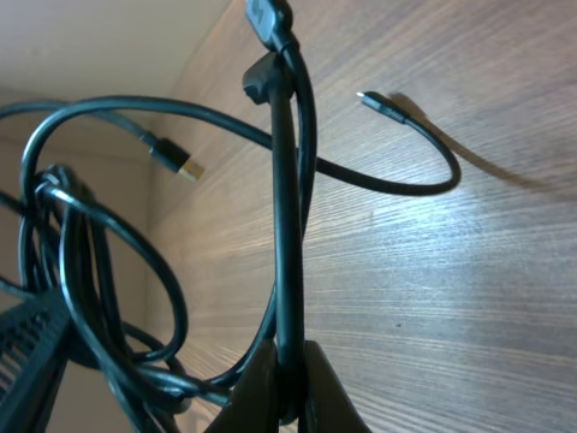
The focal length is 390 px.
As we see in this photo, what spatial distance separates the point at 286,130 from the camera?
0.102 m

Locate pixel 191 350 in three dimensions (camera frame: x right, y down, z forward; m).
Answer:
(-0.153, 0.212, 0.617)

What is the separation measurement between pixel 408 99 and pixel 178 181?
0.549m

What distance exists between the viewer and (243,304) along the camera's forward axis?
0.478 metres

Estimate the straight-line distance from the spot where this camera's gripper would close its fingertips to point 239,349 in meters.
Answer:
0.410

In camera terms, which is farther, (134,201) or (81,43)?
(134,201)

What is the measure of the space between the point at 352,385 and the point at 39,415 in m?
0.213

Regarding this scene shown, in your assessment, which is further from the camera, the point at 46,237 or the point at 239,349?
the point at 239,349

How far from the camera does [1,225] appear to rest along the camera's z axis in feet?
2.522

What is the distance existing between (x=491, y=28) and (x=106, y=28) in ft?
2.020

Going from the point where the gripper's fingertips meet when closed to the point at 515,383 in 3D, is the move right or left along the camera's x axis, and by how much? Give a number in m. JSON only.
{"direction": "right", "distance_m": 0.120}

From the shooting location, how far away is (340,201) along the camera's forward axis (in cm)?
33.6

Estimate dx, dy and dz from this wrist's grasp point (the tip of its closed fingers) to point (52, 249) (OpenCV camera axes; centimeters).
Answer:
(-12.2, -1.8, 10.5)

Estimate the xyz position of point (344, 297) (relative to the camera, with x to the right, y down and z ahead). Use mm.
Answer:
(47, 68, 325)

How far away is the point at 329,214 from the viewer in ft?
1.141

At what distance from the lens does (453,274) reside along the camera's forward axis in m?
0.241

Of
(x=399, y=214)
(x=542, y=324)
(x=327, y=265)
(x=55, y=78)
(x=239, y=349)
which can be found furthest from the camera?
(x=55, y=78)

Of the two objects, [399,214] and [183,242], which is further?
[183,242]

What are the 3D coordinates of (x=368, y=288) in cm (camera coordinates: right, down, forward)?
(6.2, 5.5, 30.1)

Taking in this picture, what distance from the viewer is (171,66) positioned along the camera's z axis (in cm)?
74.7

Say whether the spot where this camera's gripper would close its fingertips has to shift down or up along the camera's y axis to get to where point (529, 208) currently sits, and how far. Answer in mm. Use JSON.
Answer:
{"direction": "up", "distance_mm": 39}

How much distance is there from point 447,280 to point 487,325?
35 mm

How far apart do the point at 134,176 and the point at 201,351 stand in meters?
0.503

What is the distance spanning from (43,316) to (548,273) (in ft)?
0.842

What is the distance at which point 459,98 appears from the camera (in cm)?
24.5

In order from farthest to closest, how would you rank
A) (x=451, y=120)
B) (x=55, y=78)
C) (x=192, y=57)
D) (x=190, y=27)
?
1. (x=55, y=78)
2. (x=192, y=57)
3. (x=190, y=27)
4. (x=451, y=120)

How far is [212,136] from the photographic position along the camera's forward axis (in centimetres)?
60.6
